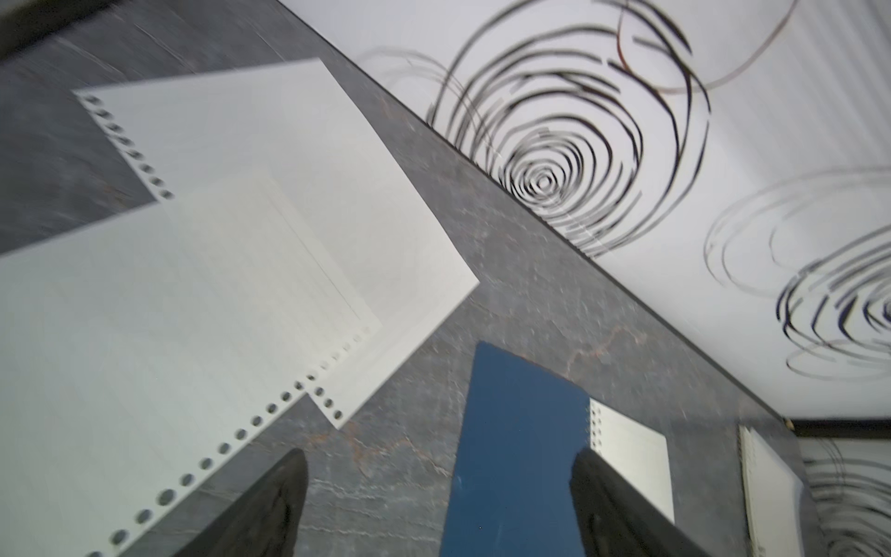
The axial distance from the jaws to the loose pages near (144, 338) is 7.7 cm.
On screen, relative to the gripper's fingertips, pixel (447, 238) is higher.
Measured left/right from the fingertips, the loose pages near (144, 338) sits 16.3 cm left.
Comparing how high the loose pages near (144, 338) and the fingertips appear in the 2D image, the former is higher.
